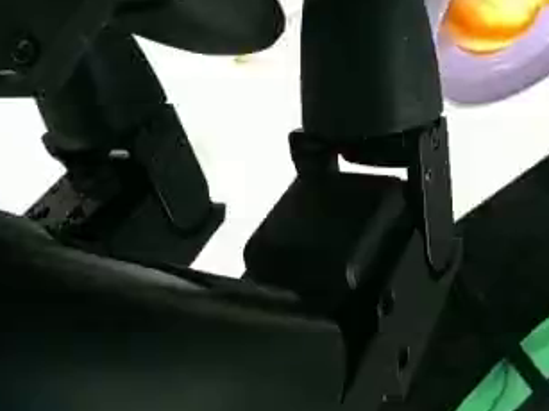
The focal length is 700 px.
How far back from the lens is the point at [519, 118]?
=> 20.7 inches
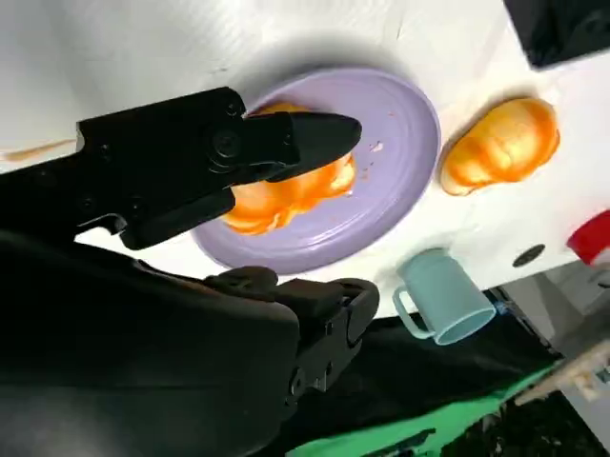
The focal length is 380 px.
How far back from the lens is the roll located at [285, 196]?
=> 9.3 inches
